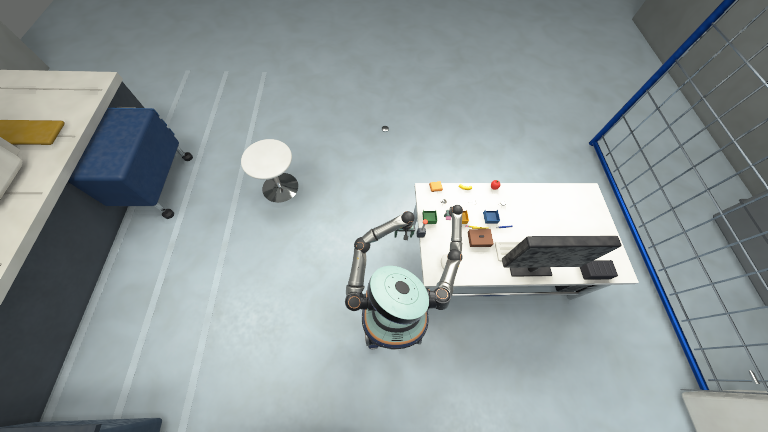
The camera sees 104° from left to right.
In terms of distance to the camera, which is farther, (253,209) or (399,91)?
(399,91)

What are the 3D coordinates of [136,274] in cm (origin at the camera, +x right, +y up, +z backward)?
(-226.6, -53.6, -278.3)

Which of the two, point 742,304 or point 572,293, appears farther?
point 742,304

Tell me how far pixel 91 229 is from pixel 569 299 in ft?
14.291

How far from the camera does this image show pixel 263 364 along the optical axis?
2.490m

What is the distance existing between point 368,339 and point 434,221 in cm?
95.2

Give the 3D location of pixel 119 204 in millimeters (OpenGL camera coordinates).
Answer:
(-2446, 106, -2811)

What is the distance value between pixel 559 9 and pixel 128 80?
660.2cm

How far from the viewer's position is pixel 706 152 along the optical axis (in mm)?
3775

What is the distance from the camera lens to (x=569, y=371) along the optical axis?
256.4 cm

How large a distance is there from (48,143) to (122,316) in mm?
1520

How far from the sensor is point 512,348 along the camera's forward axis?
2629mm

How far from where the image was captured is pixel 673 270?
9.934 feet

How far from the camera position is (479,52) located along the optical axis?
4.497 m

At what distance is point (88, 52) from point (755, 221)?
316.90 inches

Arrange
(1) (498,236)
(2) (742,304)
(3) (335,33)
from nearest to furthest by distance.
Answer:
(1) (498,236)
(2) (742,304)
(3) (335,33)

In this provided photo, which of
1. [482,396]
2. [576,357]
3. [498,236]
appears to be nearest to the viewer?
[498,236]

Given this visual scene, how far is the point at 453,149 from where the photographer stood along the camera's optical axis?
3.623m

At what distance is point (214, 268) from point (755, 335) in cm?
500.4

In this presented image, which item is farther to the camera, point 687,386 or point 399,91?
point 399,91

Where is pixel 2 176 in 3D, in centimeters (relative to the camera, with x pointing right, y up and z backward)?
(-275.9, 28.6, -219.8)

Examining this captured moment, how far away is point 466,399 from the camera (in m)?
2.438

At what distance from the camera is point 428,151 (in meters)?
3.593
